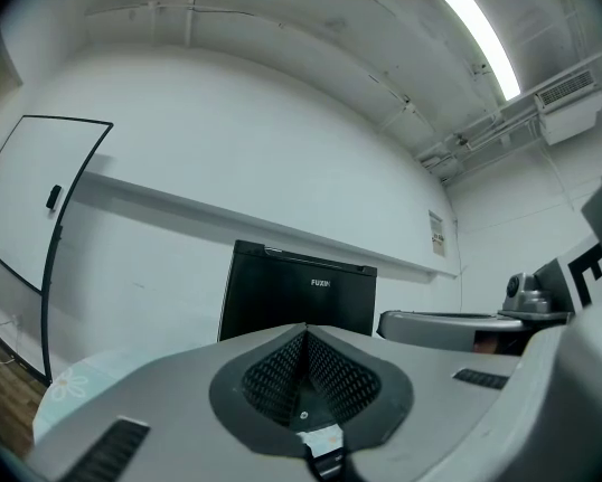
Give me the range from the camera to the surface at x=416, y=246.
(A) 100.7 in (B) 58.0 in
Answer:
B
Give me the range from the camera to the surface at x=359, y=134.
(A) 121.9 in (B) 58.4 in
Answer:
B
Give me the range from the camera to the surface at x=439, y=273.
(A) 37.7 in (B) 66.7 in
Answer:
B
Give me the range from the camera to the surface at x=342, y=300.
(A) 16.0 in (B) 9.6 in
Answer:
A
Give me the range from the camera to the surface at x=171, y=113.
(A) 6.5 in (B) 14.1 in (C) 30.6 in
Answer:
C
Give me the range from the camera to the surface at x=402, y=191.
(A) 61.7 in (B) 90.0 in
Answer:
A
